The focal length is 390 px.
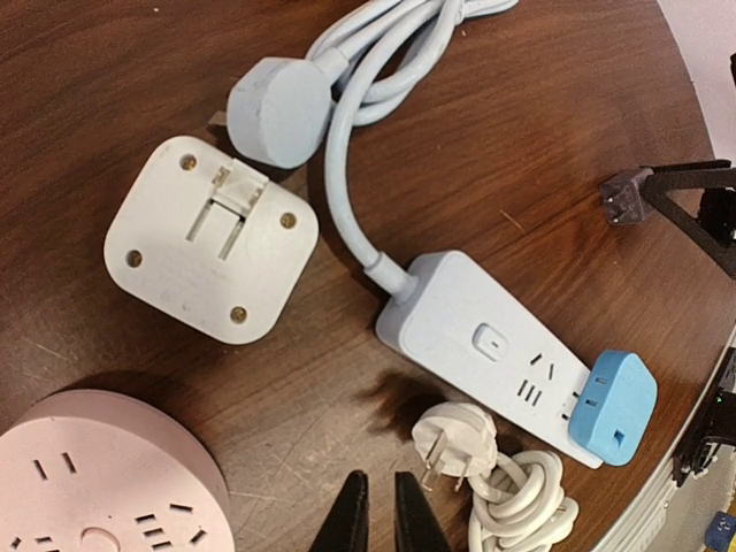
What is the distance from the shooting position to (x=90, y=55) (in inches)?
4.11

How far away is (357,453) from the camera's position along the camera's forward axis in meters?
0.159

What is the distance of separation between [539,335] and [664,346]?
8.22 inches

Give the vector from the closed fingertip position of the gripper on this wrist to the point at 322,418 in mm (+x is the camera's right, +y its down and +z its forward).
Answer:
(-24, 1, 59)

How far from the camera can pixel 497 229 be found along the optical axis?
18.3 centimetres

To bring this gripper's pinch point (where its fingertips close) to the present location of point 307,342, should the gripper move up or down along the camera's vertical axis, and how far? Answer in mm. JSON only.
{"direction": "up", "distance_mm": 32}

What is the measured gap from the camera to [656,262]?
0.255 m

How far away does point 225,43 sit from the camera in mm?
127

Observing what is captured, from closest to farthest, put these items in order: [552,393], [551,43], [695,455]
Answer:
[552,393], [551,43], [695,455]

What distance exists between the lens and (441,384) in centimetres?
17.4

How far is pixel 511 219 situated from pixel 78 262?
0.633 ft

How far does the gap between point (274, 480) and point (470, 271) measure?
4.60 inches

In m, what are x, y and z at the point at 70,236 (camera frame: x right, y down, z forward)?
(-0.111, -0.019, 0.109)

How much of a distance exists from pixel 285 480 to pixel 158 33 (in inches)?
7.55

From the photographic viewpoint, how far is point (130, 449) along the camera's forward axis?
97 mm

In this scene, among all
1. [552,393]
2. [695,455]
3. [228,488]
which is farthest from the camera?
[695,455]

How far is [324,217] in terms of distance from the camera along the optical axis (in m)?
0.148

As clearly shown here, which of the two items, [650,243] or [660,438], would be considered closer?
[650,243]

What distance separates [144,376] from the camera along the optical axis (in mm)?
123

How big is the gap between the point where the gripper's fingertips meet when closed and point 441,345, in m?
0.061

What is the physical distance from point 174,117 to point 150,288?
0.065 metres

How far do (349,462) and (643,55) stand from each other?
0.397m

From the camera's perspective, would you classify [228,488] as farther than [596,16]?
No

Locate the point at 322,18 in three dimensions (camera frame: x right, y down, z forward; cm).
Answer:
(-2.4, -11.8, 14.1)

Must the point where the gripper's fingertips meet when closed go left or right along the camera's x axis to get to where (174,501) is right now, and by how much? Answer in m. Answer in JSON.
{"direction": "left", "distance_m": 0.068}

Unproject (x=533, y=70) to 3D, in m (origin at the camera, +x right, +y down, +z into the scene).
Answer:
(0.091, -0.128, 0.191)

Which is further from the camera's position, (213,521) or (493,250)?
(493,250)
